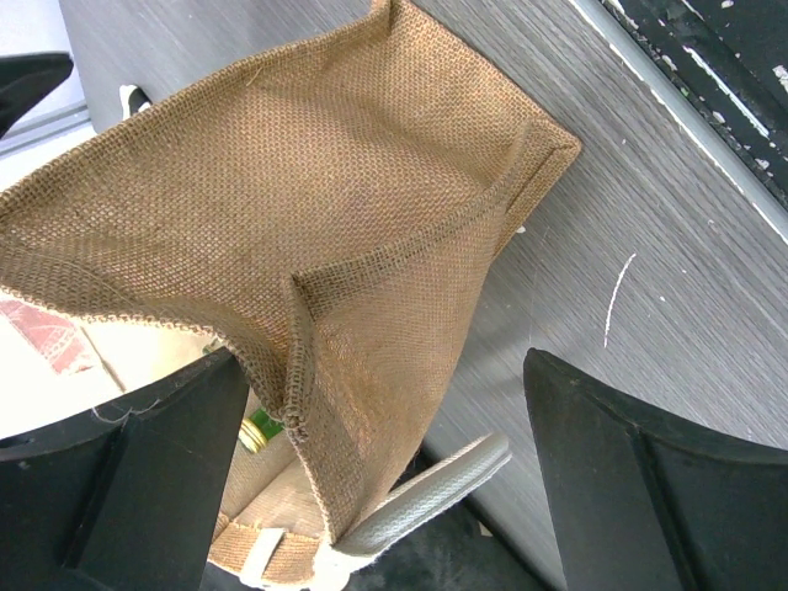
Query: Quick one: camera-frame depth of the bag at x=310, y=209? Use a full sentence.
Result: The bag at x=310, y=209 appears at a camera distance of 200 mm.
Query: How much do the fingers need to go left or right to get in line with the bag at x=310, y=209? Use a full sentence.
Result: The TCP must translate sideways to align with the bag at x=310, y=209, by 33 mm left.
